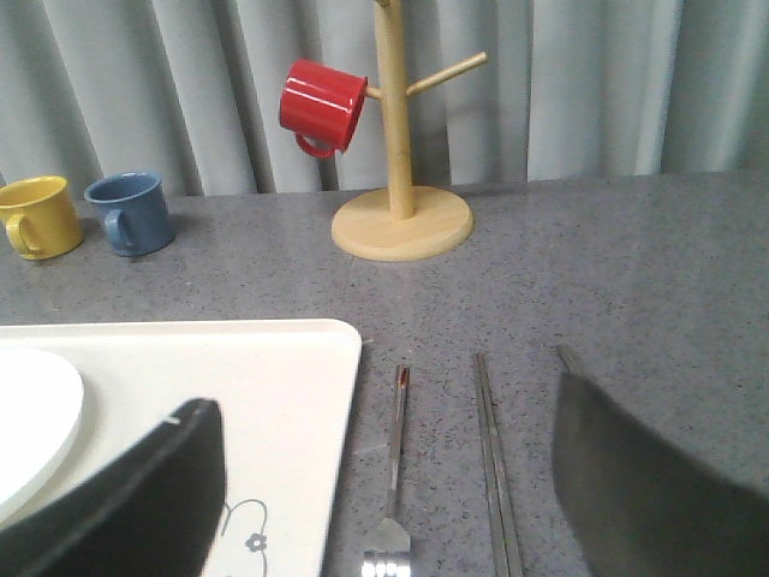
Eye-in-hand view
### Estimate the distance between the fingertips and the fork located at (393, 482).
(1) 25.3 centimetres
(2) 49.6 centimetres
(1) 25.3 centimetres

